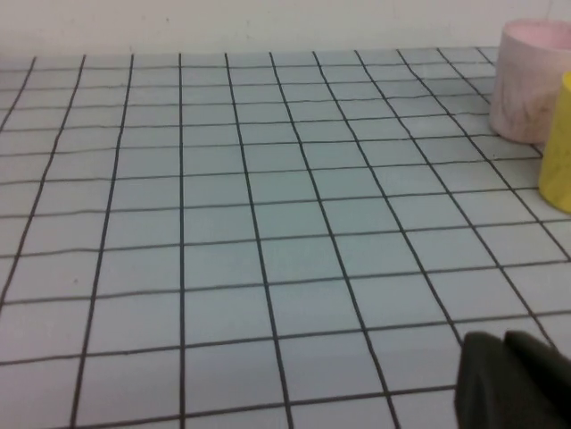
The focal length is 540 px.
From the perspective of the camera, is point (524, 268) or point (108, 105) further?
point (108, 105)

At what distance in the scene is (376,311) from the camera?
0.284 metres

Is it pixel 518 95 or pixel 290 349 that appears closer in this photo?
pixel 290 349

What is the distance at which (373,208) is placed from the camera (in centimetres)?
35.3

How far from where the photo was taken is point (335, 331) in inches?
10.73

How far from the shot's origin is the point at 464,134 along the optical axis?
0.438 m

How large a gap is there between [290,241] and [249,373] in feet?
0.312

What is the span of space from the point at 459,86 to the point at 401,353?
0.327m

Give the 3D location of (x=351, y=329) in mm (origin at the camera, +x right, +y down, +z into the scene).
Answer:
(38, 55, 274)

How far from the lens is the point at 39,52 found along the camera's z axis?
1.620ft

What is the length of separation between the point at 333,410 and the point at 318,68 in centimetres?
36.3

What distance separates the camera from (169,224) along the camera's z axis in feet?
1.076

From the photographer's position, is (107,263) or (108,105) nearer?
(107,263)

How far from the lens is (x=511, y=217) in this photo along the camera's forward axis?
35.6 centimetres

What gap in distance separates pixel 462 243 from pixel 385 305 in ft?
0.254

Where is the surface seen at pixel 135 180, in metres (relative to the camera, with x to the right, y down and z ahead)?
(-0.095, -0.027, 0.360)

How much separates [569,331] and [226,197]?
212mm

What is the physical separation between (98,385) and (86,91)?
11.33 inches

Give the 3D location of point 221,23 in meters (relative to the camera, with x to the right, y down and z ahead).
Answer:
(-0.053, -0.188, 0.516)

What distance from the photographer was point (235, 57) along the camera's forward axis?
525 mm

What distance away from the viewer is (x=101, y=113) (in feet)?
1.393
